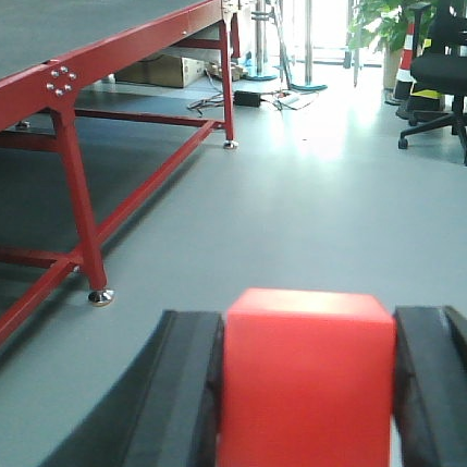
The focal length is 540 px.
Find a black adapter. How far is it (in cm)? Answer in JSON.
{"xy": [244, 98], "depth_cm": 344.6}
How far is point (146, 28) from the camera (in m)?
1.807
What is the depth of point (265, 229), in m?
2.096
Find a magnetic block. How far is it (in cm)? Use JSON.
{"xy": [309, 354], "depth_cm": 9.4}
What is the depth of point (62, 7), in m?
2.103
